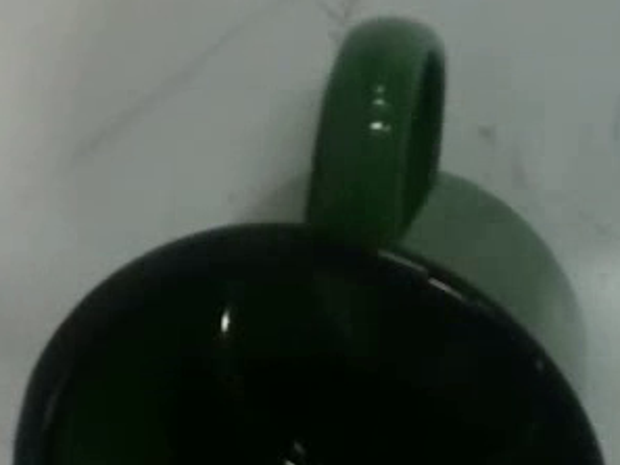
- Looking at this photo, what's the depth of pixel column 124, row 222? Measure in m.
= 0.278
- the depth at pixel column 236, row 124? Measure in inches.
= 10.4
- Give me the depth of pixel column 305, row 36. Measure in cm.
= 25.7
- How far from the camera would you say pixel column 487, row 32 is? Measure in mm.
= 248
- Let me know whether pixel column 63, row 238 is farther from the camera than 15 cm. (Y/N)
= Y
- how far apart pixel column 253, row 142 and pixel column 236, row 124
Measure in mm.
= 5
